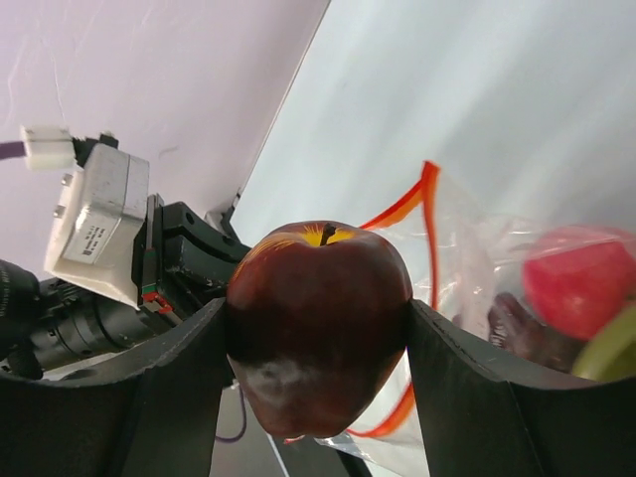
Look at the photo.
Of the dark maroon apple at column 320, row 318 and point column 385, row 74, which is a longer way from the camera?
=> point column 385, row 74
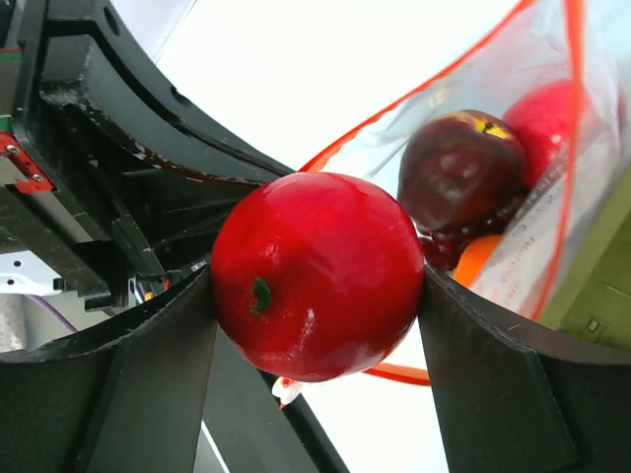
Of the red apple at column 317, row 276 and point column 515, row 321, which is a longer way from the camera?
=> red apple at column 317, row 276
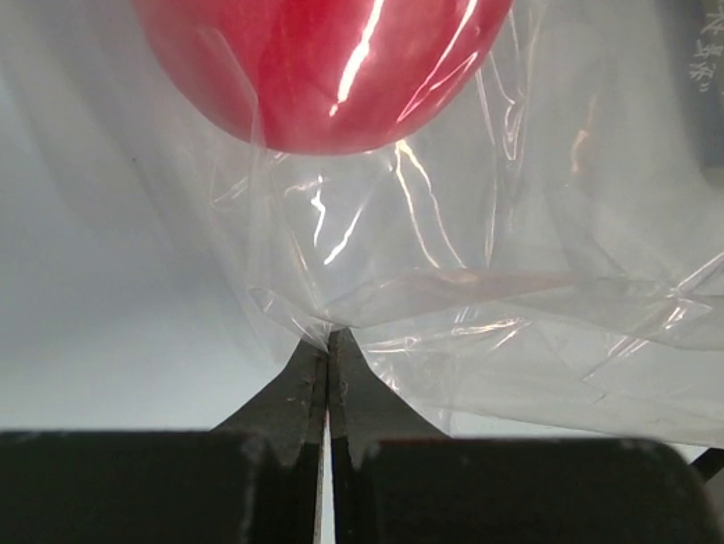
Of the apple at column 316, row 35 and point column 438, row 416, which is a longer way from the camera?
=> point column 438, row 416
